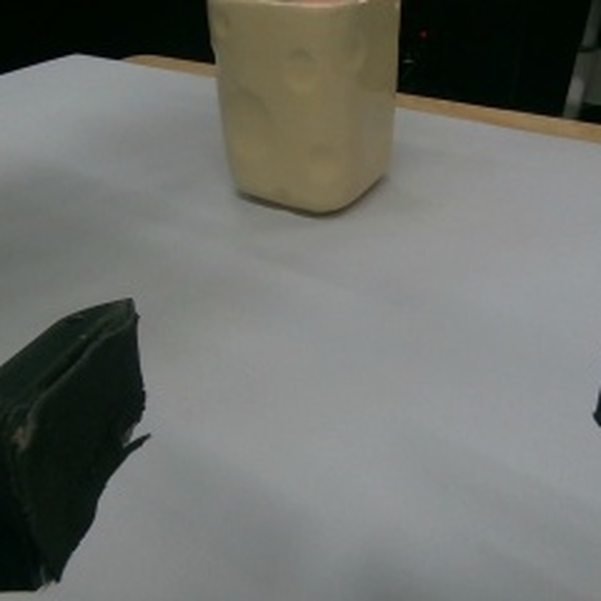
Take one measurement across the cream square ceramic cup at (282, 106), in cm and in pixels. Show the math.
Real span ≈ 9.7 cm
Opposite edges: (221, 106), (394, 106)
Span in pixels = 394 - 221 = 173 px
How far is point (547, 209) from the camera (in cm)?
31.2
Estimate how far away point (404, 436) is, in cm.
18.9
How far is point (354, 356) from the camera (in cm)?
22.2
